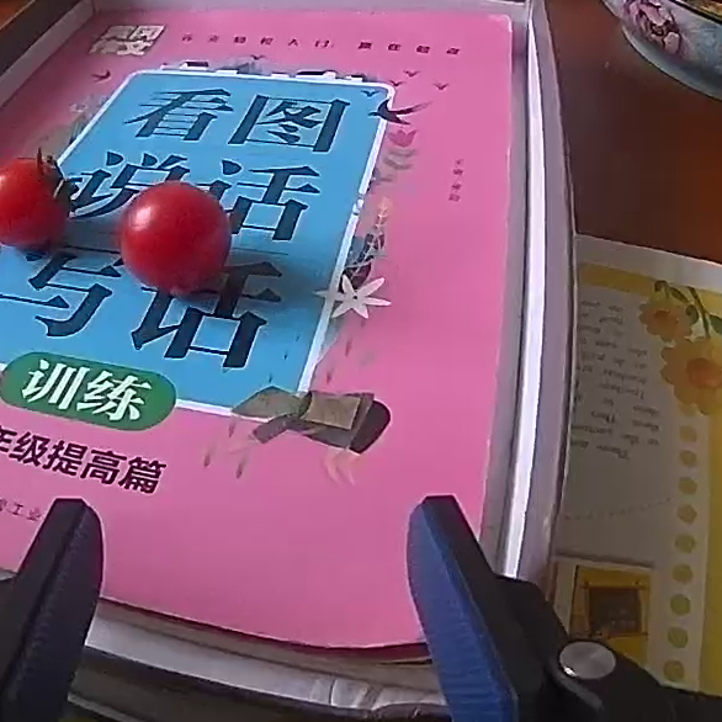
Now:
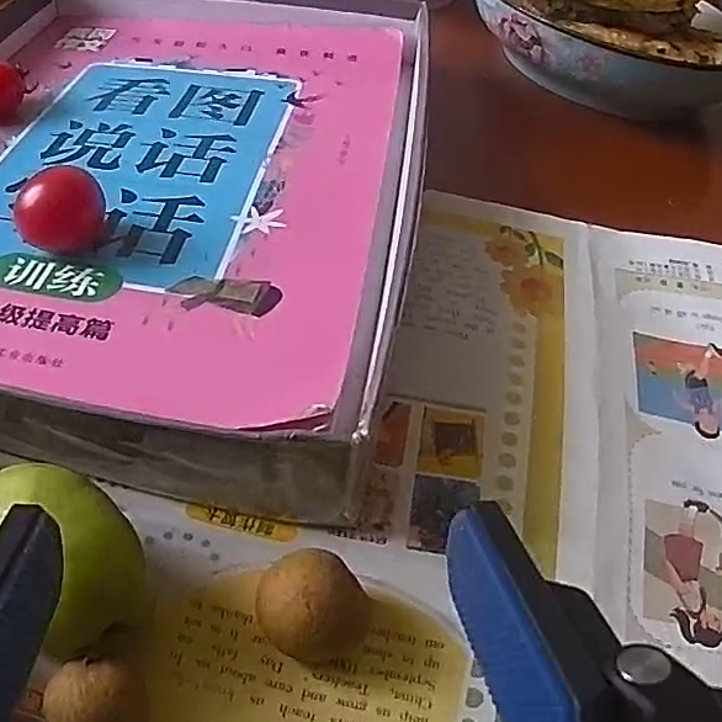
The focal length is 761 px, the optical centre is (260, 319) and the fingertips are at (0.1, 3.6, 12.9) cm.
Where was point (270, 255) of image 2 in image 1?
[371, 351]
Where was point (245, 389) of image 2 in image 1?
[346, 574]
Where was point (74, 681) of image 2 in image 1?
out of view
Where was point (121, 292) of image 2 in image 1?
[174, 414]
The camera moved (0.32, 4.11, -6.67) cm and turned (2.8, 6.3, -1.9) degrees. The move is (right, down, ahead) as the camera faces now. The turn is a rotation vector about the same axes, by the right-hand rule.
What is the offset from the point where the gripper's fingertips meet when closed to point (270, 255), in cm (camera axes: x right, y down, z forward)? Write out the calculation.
Match in image 1: (371, 351)
Lens distortion: small
Without the rotation = (371, 351) rotated by (-2.8, -6.3, 1.9) degrees = (285, 390)
Shift in y = 390 - 255 = 135 px
Pixels from centre = 390 - 319 = 71 px
Depth = (focal length × move down - pixels from centre × move ahead) / shift = (761 × 4.11 - 71 × (-6.67)) / 135 = (3127.71 - (-473.57)) / 135 = 3601.28 / 135 = 26.7 cm
Right of the camera = (x - centre x) × depth / focal length = (270 - 260) × 26.7 / 761 = 0.4 cm
Down from the camera = (y - centre y) × depth / focal length = (255 - 319) × 26.7 / 761 = -2.2 cm
From the fingertips = (right, down, depth) - fingertips = (0.4, -2.2, 26.7) - (0.1, 3.6, 12.9) = (0.3, -5.8, 13.8) cm
Between the fingers? no
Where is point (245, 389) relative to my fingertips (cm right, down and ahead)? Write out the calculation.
Match in image 1: (346, 574)
Lens distortion: small
Without the rotation = (346, 574) rotated by (-2.8, -6.3, 1.9) degrees = (254, 616)
Shift in y = 616 - 389 = 227 px
Pixels from centre = 616 - 319 = 297 px
Depth = (focal length × move down - pixels from centre × move ahead) / shift = (761 × 4.11 - 297 × (-6.67)) / 227 = (3127.71 - (-1980.99)) / 227 = 5108.7 / 227 = 22.5 cm
Right of the camera = (x - centre x) × depth / focal length = (245 - 260) × 22.5 / 761 = -0.4 cm
Down from the camera = (y - centre y) × depth / focal length = (389 - 319) × 22.5 / 761 = 2.1 cm
From the fingertips = (right, down, depth) - fingertips = (-0.4, 2.1, 22.5) - (0.1, 3.6, 12.9) = (-0.5, -1.5, 9.6) cm
Between the fingers? no
